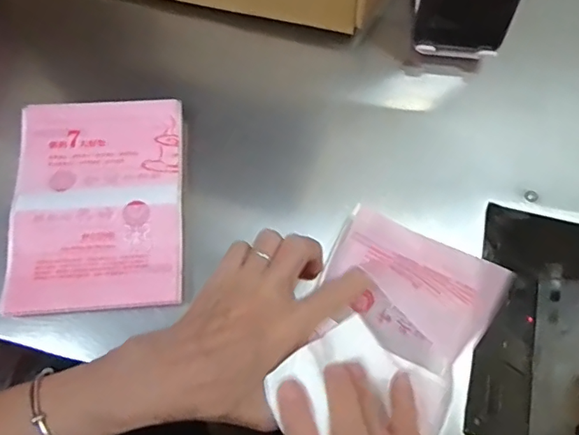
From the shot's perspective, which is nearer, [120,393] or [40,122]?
[120,393]

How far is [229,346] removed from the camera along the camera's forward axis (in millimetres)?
298

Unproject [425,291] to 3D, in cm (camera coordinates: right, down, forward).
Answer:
(9.2, 5.0, 34.2)

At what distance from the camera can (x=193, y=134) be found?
29.94 inches

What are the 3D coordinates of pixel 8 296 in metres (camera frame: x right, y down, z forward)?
(-0.199, 0.056, 0.346)

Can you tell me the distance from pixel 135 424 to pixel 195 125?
537 millimetres

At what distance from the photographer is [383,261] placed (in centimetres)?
35.9

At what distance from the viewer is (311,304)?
32.2 cm

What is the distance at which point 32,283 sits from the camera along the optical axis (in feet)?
1.148

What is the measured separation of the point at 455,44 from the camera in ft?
1.398

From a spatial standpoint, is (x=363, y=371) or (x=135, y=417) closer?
(x=135, y=417)

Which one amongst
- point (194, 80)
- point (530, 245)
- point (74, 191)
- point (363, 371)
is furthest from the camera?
point (194, 80)

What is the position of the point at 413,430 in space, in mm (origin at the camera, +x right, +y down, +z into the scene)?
(73, 125, 299)

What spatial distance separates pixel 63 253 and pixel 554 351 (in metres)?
0.471

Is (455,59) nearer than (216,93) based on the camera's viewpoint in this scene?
Yes

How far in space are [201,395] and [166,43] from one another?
51.3 centimetres

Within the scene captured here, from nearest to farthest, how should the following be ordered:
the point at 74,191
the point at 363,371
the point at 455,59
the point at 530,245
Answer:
the point at 363,371
the point at 74,191
the point at 455,59
the point at 530,245

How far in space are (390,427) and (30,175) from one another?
0.311m

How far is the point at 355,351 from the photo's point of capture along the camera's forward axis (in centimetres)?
33.8

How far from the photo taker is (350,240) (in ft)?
1.213

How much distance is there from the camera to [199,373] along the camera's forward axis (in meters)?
0.289

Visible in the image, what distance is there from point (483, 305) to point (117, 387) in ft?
0.786

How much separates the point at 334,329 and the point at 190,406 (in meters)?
0.108
